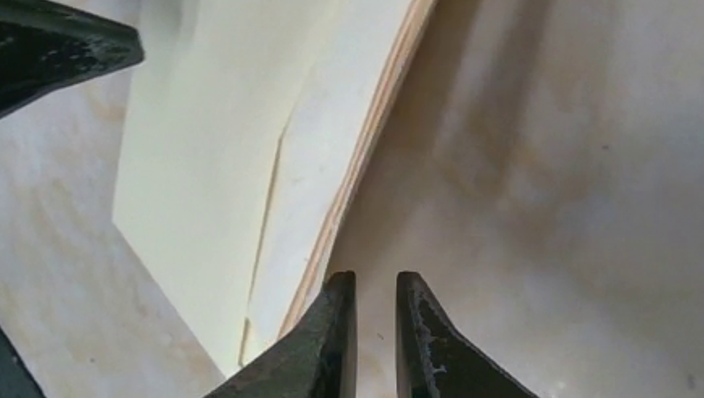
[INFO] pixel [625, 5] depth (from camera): 12.4 centimeters
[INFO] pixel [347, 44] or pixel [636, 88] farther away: pixel [347, 44]
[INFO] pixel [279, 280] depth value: 22.2 centimeters
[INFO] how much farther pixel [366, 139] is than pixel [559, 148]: 3.1 centimeters
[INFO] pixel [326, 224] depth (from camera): 19.3 centimeters
